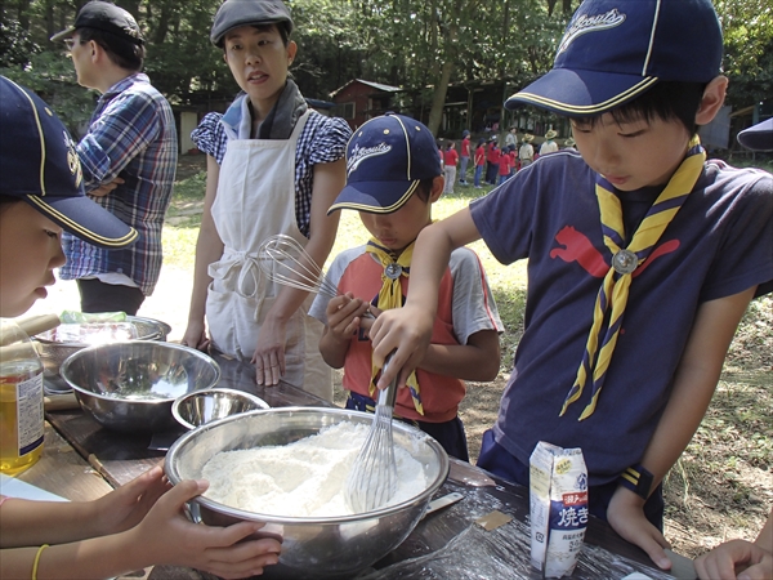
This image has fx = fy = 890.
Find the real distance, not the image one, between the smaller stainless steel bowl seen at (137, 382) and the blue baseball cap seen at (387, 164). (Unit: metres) 0.59m.
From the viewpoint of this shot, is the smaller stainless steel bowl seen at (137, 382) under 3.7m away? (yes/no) Yes.
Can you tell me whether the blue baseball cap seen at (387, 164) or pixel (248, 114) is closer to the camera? The blue baseball cap seen at (387, 164).
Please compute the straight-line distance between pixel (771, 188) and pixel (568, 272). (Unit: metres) 0.30m.
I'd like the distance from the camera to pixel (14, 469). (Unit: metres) 1.33m.
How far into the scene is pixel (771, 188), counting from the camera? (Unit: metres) 1.22m.
